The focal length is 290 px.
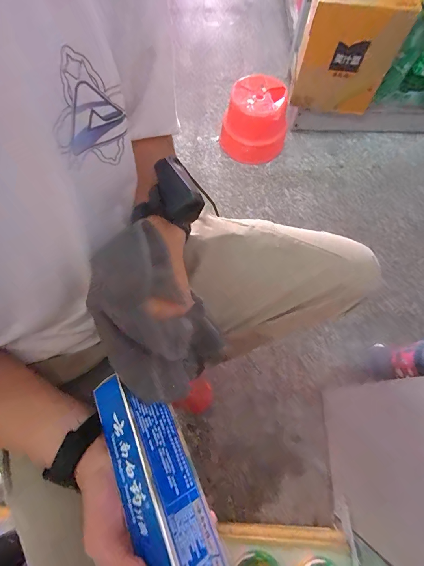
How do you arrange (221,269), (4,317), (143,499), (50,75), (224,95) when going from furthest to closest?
1. (224,95)
2. (221,269)
3. (4,317)
4. (143,499)
5. (50,75)

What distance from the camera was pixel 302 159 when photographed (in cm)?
126.5

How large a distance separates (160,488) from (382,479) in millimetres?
707

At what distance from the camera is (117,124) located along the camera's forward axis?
9.86 inches

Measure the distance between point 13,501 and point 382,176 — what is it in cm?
151.2

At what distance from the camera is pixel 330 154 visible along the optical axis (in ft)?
4.23

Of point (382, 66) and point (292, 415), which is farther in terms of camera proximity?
point (382, 66)

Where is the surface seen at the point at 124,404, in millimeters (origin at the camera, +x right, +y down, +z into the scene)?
(-81, 113, 268)

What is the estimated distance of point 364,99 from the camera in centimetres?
109.7

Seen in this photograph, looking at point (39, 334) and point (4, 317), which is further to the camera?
point (39, 334)

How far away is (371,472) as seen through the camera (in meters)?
0.73

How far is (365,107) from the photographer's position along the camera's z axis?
3.631 ft

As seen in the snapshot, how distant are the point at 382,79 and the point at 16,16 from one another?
125.0 cm

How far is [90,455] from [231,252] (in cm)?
30.5

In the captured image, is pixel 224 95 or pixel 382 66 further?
pixel 224 95

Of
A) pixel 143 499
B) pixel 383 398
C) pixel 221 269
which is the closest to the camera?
pixel 143 499

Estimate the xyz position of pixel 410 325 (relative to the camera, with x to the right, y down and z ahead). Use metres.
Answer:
(0.699, 0.152, 1.050)

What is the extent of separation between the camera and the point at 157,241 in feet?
0.95

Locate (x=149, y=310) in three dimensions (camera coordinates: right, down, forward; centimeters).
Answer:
(-5.9, 2.6, 27.3)

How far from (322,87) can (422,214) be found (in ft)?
2.16

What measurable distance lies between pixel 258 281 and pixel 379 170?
114.9 cm

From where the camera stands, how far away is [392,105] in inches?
47.50

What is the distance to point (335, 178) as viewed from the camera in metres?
1.24
